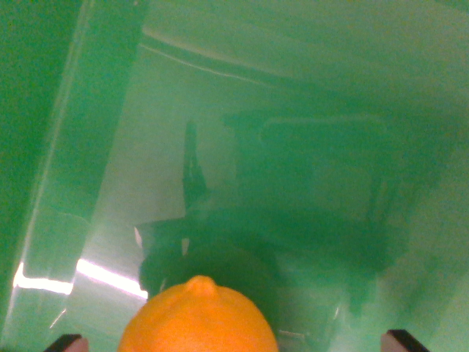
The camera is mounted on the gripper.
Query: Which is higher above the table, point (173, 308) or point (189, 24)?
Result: point (173, 308)
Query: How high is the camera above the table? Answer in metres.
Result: 0.163 metres
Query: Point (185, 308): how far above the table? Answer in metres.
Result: 0.038 metres
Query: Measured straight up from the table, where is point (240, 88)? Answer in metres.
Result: 0.000 metres
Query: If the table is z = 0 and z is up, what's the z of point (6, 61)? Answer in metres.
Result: 0.026 metres
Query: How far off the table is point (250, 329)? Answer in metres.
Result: 0.036 metres
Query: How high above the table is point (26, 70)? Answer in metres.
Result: 0.017 metres
